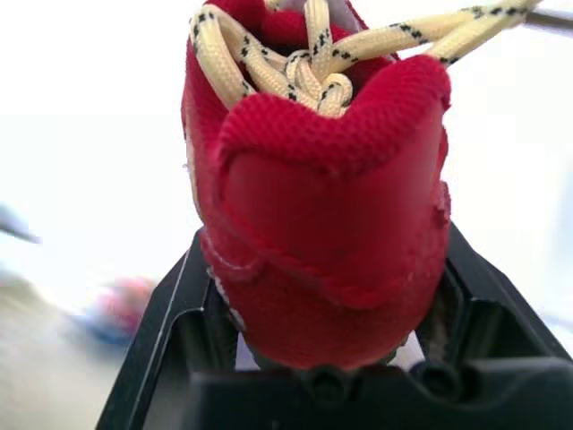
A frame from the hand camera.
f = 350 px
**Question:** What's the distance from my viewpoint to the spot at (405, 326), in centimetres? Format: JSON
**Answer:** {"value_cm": 6.6}

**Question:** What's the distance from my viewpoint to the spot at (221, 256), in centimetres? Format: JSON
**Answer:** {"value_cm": 6.3}

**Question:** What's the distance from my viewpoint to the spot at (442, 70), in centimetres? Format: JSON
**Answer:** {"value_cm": 5.8}

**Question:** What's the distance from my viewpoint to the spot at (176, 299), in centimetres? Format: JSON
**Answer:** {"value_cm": 6.7}

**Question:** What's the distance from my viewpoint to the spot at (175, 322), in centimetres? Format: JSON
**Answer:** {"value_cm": 6.4}

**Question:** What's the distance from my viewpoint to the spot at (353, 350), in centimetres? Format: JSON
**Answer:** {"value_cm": 6.6}

